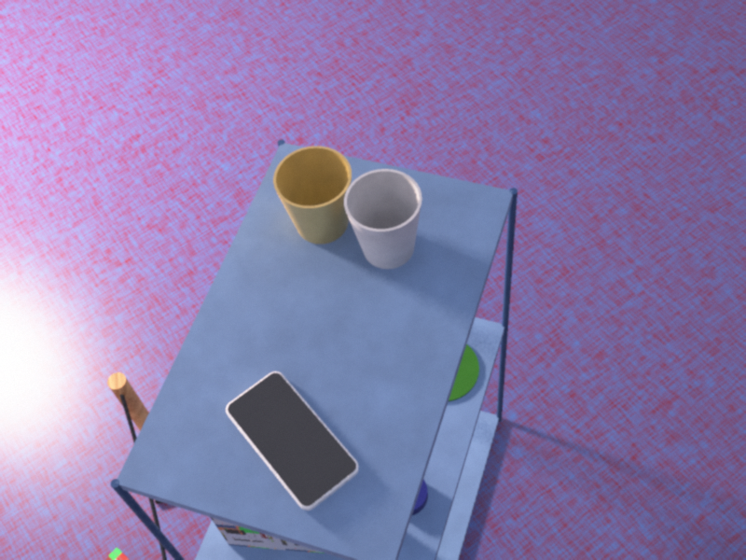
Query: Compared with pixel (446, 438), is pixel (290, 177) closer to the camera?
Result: Yep
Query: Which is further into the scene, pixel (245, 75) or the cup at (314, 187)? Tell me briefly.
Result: Pixel (245, 75) is the more distant one.
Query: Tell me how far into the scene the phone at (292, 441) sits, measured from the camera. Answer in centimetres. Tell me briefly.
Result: Approximately 99 cm.
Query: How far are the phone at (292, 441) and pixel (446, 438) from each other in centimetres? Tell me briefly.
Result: I get 38 cm.
